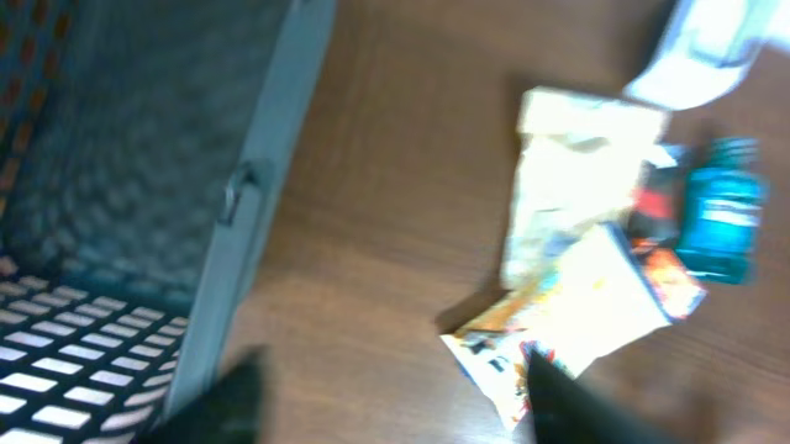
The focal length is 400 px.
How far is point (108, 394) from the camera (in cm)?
24.2
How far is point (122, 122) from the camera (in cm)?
38.4
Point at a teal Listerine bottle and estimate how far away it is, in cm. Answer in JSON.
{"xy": [725, 190], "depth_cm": 45.9}
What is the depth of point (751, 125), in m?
0.508
